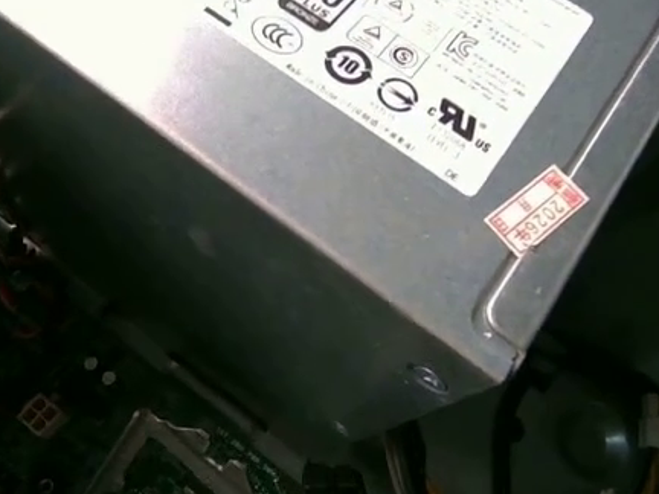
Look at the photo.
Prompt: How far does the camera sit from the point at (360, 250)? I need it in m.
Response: 0.076

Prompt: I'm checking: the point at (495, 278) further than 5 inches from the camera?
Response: No.

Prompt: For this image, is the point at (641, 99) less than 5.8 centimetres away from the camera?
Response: No.

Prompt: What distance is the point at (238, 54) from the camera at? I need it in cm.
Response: 8.5

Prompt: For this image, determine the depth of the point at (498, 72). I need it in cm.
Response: 9.1

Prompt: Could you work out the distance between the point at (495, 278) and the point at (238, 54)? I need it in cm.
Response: 4.6

